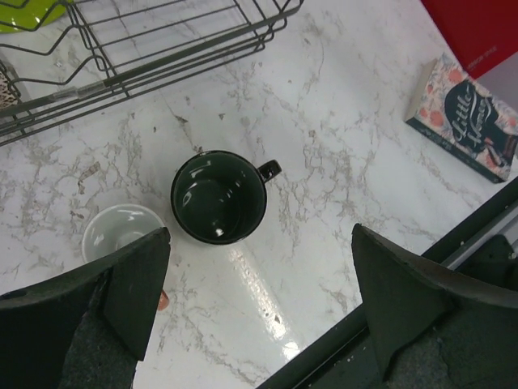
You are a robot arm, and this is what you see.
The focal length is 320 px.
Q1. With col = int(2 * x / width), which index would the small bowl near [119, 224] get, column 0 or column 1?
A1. column 0

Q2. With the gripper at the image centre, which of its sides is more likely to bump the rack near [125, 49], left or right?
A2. left

